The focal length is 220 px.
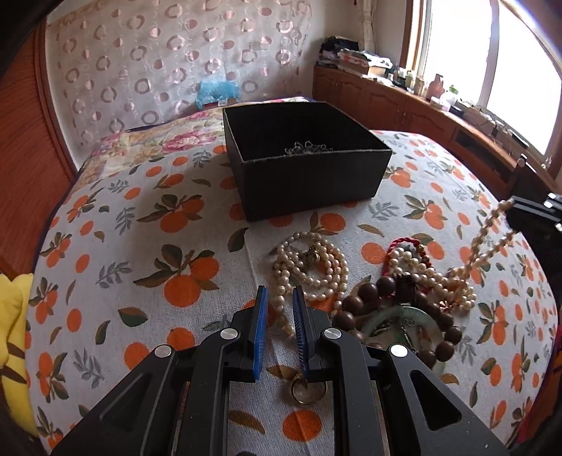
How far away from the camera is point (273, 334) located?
0.393ft

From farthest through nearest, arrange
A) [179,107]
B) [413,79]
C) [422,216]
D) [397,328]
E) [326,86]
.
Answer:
[326,86], [179,107], [413,79], [422,216], [397,328]

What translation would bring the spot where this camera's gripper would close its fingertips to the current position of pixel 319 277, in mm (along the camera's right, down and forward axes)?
(27, -8, 14)

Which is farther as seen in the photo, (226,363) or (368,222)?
(368,222)

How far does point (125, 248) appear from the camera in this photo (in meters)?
0.151

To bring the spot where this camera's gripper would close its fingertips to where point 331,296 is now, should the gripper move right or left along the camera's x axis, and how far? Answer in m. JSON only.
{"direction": "right", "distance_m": 0.034}

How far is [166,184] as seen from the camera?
0.203 meters

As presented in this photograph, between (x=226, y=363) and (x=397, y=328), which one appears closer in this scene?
(x=226, y=363)

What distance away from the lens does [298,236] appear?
0.164 metres

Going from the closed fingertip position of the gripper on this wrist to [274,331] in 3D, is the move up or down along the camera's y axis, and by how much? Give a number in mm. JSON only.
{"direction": "down", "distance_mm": 21}

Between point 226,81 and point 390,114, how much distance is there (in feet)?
4.590

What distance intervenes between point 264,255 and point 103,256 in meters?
0.147

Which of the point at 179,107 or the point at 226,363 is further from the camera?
the point at 179,107

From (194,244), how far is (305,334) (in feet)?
0.374

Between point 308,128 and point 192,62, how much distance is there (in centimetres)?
185.5

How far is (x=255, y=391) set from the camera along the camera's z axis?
0.320 feet

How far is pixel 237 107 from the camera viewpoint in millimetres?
200

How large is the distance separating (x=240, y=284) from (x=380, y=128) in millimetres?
1659

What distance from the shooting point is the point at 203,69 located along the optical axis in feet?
4.412

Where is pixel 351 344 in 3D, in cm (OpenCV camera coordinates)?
(2.6, 3.9, 6.9)

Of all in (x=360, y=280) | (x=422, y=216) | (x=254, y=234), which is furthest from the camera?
(x=422, y=216)

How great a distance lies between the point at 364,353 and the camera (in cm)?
6.7

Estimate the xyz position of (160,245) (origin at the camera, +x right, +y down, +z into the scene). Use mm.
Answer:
(-97, 5, 155)

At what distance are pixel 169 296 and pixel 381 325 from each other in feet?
0.465

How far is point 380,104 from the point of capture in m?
1.226

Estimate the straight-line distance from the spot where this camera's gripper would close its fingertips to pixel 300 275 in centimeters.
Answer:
2.1

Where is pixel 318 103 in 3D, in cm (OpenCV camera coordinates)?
(4.6, -16.4, 22.2)
